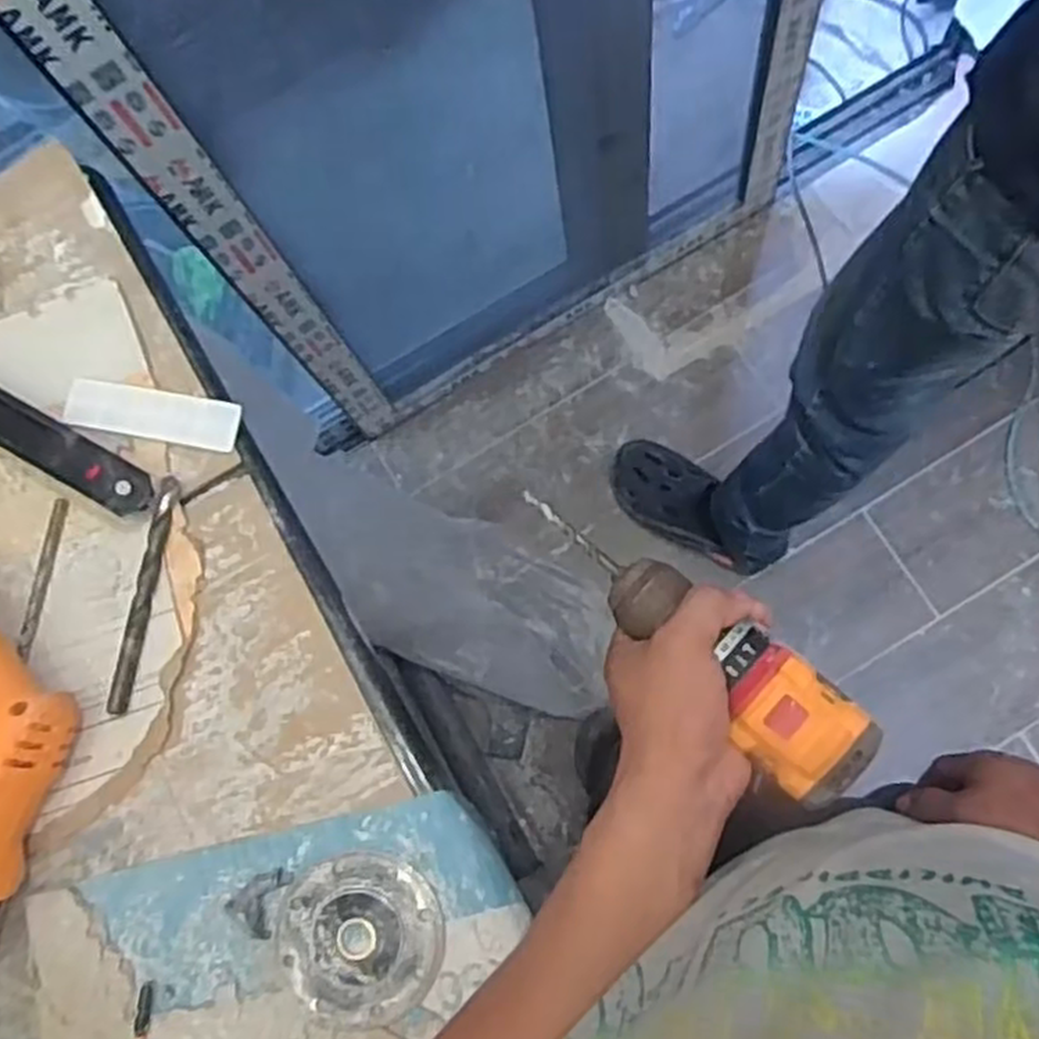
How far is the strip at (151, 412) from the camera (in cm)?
50.4
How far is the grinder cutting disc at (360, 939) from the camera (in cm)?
45.6
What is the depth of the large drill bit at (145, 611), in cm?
48.6
